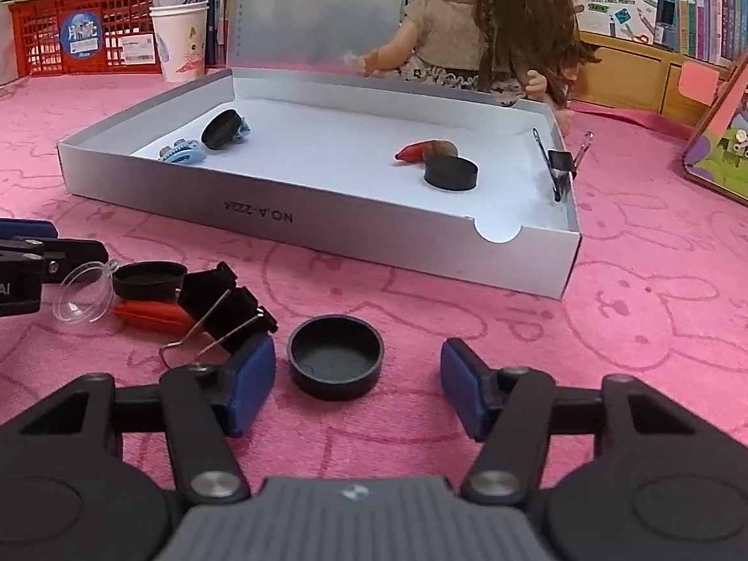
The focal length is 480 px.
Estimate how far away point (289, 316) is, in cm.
19.4
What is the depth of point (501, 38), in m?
0.408
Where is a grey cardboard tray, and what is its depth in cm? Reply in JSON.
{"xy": [311, 224], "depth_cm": 22.5}
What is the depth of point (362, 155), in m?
0.339
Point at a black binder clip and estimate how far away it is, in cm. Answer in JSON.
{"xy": [217, 300], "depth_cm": 15.9}
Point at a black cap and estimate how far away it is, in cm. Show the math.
Pixel: (336, 357)
Opposite edges: (287, 358), (383, 358)
Size in pixels = 383 - 287 = 96 px
True size: about 3.3 cm
Depth = focal length * true size / size in pixels = 480 * 3.3 / 96 = 16.5 cm
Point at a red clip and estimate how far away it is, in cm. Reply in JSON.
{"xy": [150, 317], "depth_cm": 17.4}
